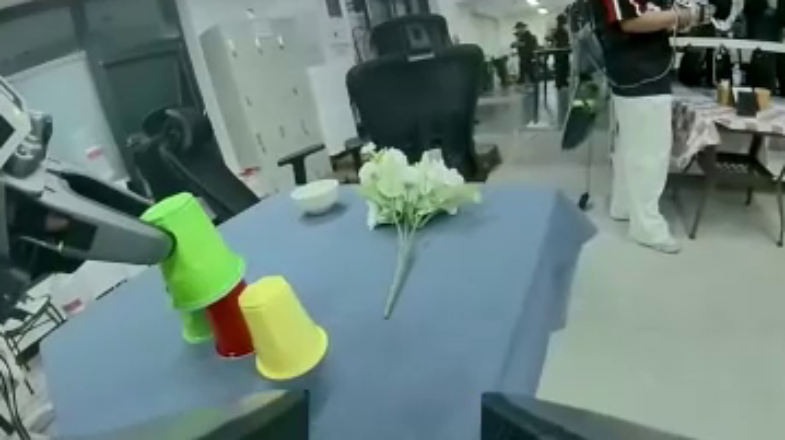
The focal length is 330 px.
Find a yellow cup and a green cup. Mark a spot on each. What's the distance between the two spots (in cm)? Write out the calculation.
Yellow cup: pixel (289, 340), depth ≈ 28.2 cm
Green cup: pixel (202, 270), depth ≈ 23.3 cm
Offset across the image ≈ 8.6 cm
Depth offset = 28.2 − 23.3 = 4.9 cm
Straight-line distance = √(offset across the image² + depth offset²) = √(8.6² + 4.9²) = 9.9 cm
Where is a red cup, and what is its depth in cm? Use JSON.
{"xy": [226, 318], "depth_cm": 31.3}
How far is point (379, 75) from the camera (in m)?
1.08
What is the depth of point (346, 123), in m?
3.82
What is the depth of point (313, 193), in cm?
66.8
